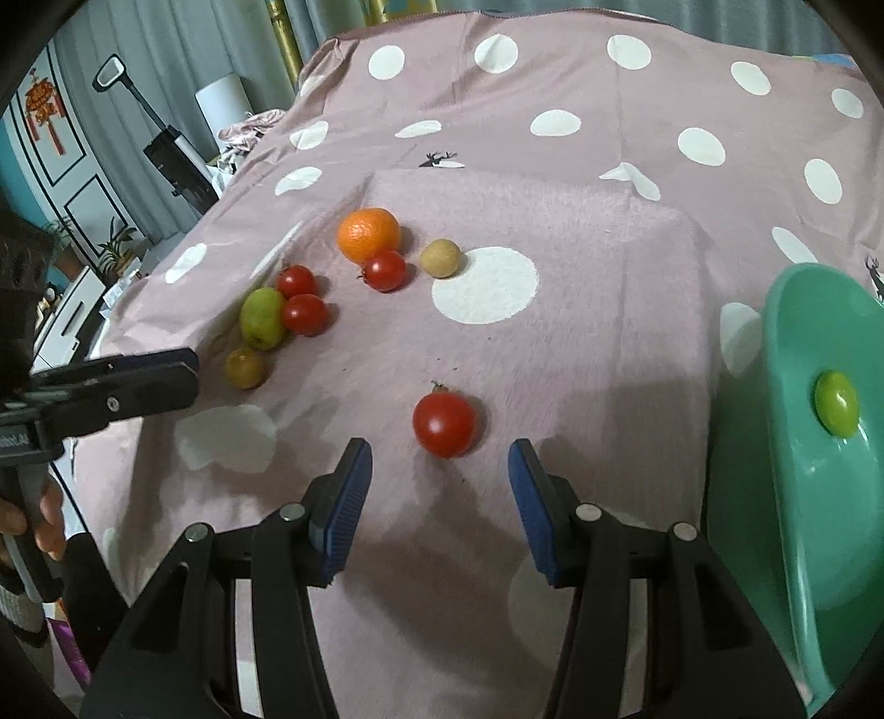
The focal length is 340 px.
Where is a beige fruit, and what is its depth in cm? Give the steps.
Pixel: (440, 258)
Edge pixels: (427, 272), (455, 244)
Span in the image = sqrt((455 - 427)^2 + (272 - 244)^2) = 40 px
Real span: about 2.6 cm
Distance from the camera = focal length * real span / span in the image = 340 * 2.6 / 40 = 22.1 cm
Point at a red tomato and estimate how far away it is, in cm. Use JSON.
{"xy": [305, 316], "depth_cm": 20.3}
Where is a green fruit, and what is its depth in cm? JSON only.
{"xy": [262, 328], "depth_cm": 19.7}
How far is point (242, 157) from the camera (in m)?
0.491
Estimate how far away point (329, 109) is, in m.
0.459
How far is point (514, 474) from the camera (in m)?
0.111
